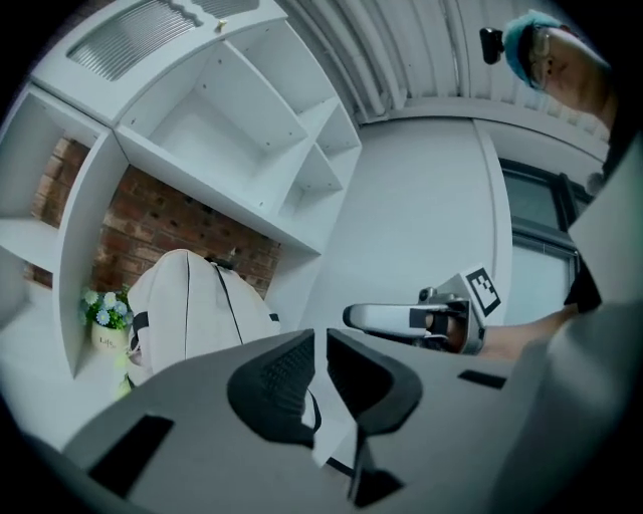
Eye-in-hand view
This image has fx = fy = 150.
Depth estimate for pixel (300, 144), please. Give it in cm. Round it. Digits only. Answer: 43
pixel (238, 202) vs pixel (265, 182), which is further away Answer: pixel (265, 182)
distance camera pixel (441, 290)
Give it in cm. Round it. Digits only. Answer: 17
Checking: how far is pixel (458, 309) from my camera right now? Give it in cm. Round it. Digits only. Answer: 13
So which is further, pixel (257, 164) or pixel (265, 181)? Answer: pixel (257, 164)
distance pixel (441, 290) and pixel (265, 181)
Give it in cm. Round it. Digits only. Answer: 53
